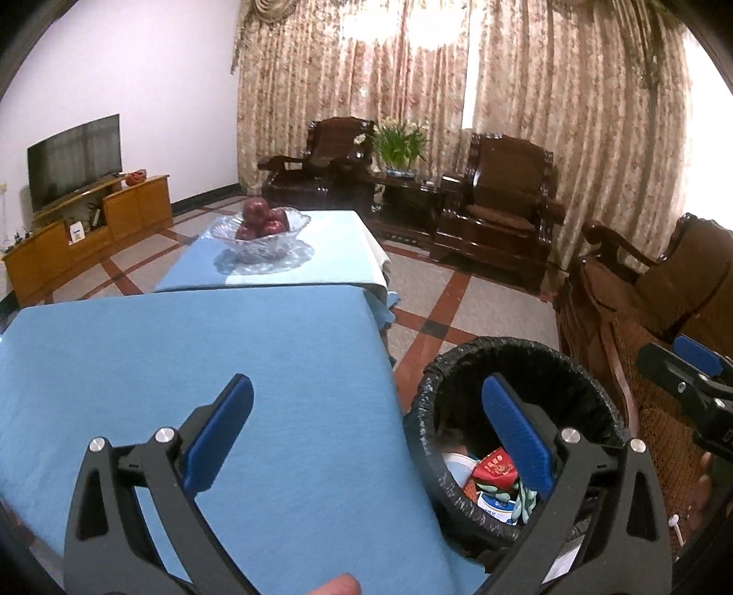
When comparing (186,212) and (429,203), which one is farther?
(186,212)

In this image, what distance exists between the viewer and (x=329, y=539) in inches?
7.90

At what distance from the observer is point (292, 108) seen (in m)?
2.65

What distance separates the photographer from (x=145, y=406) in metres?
0.29

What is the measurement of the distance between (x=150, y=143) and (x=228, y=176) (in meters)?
1.40

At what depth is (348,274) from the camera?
0.64 m

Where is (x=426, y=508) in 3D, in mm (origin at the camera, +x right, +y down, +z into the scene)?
(61, 221, 234)

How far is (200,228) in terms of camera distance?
2388mm

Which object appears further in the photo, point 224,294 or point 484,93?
point 484,93

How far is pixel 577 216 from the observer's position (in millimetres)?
1849

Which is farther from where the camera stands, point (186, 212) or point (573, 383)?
point (186, 212)

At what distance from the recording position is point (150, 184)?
2073mm

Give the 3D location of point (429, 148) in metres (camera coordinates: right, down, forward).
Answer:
(0.553, -1.381, 2.244)

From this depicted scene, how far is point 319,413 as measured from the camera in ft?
1.10

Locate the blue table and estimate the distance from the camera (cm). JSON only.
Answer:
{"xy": [183, 366], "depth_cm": 37.1}

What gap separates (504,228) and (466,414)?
1509 mm

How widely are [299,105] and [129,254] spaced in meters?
2.41

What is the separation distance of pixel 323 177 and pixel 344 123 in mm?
813
